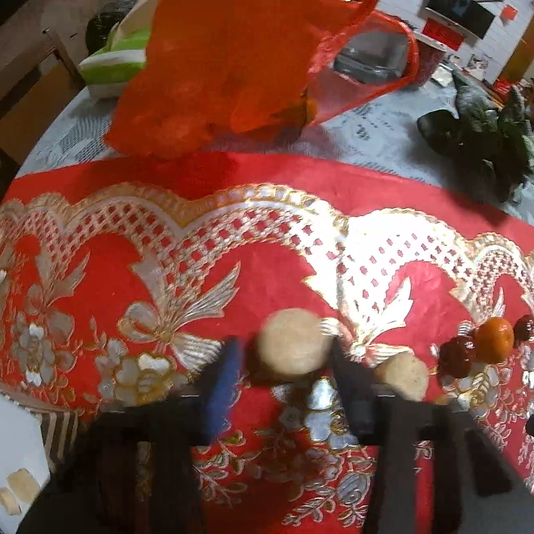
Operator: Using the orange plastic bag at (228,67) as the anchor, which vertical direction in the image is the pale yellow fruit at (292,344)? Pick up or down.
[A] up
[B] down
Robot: [B] down
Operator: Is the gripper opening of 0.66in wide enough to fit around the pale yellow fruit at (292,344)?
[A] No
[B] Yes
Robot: [A] No
